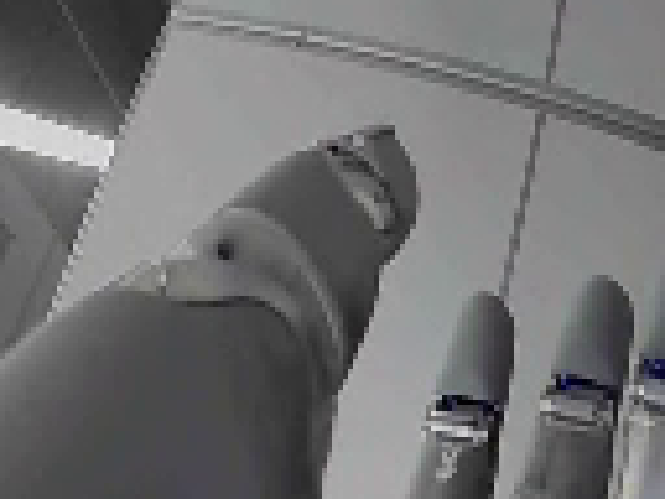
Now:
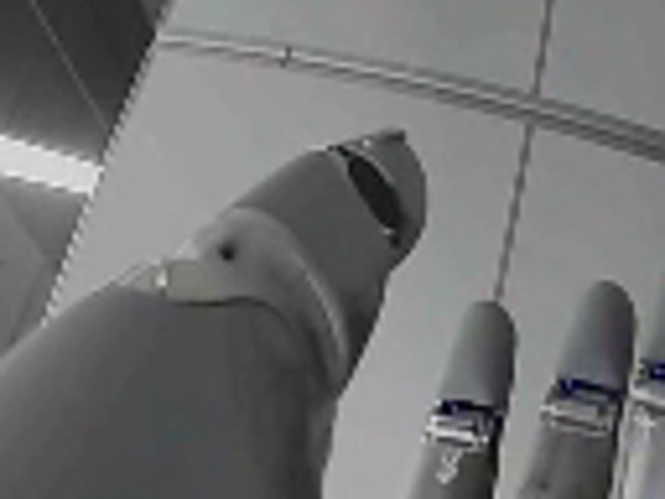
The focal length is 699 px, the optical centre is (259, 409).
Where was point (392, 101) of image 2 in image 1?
[406, 86]
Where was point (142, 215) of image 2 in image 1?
[154, 194]
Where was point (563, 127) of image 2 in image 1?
[576, 116]
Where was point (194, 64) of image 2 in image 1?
[209, 43]
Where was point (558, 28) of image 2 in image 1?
[571, 17]
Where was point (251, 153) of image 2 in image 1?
[264, 133]
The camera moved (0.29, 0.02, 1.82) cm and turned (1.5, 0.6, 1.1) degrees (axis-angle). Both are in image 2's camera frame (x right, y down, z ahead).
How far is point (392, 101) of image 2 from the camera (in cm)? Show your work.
Match in image 1: (406, 86)
Lens distortion: too large to triangulate
Estimated depth ≈ 132.8 cm
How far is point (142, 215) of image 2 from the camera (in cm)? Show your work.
Match in image 1: (154, 194)
Lens distortion: too large to triangulate
Estimated depth ≈ 141.3 cm
